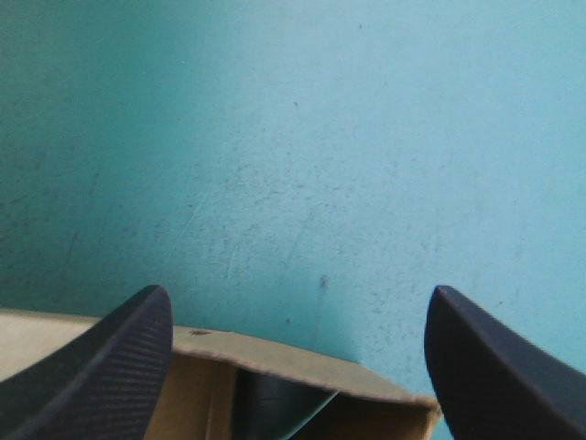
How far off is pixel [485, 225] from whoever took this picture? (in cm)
35.0 centimetres.
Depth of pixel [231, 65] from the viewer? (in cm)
About 37.8 centimetres from the camera.
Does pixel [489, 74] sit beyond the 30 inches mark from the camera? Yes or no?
No.
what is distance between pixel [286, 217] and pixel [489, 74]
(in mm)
Roughly 204 millimetres.
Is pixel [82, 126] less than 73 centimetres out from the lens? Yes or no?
Yes.
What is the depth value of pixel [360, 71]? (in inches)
Approximately 14.8 inches.
